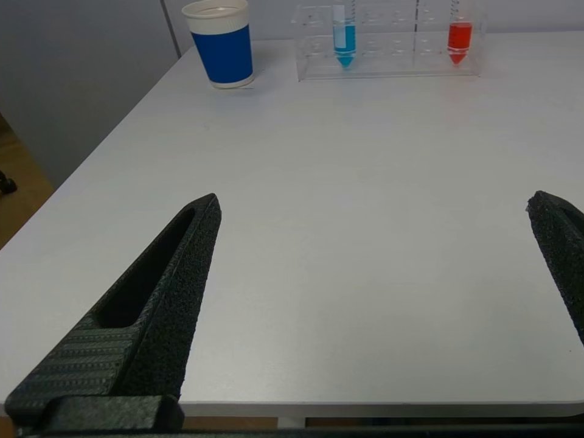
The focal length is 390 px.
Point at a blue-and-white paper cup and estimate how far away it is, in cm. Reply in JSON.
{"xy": [218, 47], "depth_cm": 47.4}
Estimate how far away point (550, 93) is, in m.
0.466
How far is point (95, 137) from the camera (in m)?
0.884
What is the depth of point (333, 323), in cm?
24.7
